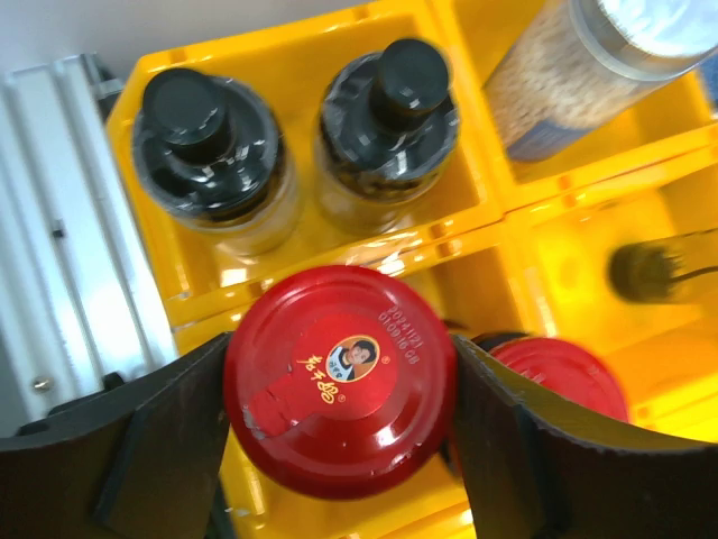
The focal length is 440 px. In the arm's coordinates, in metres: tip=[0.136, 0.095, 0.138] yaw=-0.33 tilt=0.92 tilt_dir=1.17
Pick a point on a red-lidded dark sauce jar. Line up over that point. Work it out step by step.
Red-lidded dark sauce jar: pixel (338, 372)
Spot straight below the gripper: (342, 345)
Offset right in the picture ≈ -0.003 m
Offset up in the picture ≈ -0.003 m
Picture right, in the arm's axes = (cos(yaw), sin(yaw)) = (cos(-0.33), sin(-0.33)) = (0.946, -0.324)
Picture up, in the arm's axes = (-sin(yaw), cos(yaw)) = (0.324, 0.946)
Move = offset right * picture right + offset up * picture up = -0.003 * (0.946, -0.324) + (-0.003) * (0.324, 0.946) = (-0.004, -0.002) m
Target = tip + move = (0.136, 0.095) + (-0.004, -0.002) = (0.132, 0.093) m
Length of the move = sqrt((-0.004)^2 + (-0.002)^2) = 0.004 m
Already lined up (within 0.02 m)? 0.004 < 0.02, so yes
